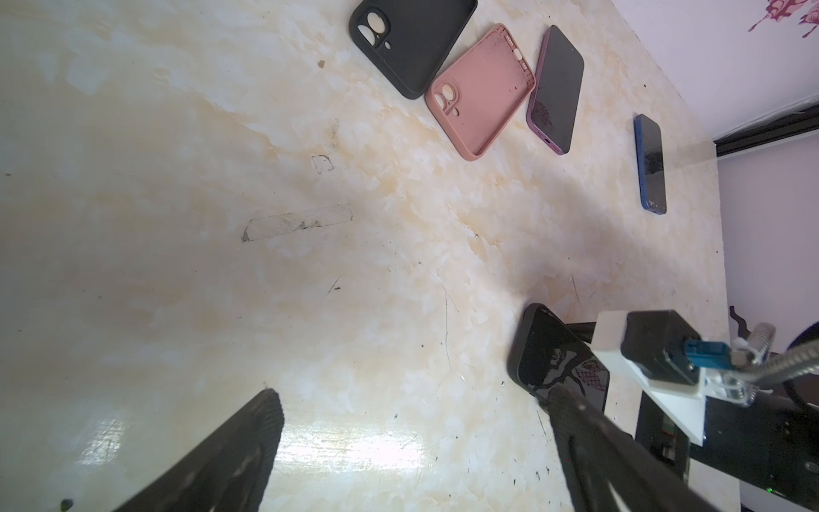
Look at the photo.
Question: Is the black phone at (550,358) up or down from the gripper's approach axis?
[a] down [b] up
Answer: a

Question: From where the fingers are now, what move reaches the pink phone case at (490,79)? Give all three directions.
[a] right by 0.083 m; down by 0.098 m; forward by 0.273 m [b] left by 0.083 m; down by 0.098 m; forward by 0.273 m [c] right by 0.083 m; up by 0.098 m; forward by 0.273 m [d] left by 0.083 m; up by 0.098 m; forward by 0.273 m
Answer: c

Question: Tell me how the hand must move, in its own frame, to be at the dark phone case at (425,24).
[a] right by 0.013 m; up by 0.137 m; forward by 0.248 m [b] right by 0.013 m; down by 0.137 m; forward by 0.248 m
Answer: a

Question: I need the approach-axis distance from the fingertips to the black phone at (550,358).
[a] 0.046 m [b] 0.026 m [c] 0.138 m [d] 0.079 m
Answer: c

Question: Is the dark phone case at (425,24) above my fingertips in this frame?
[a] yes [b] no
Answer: a

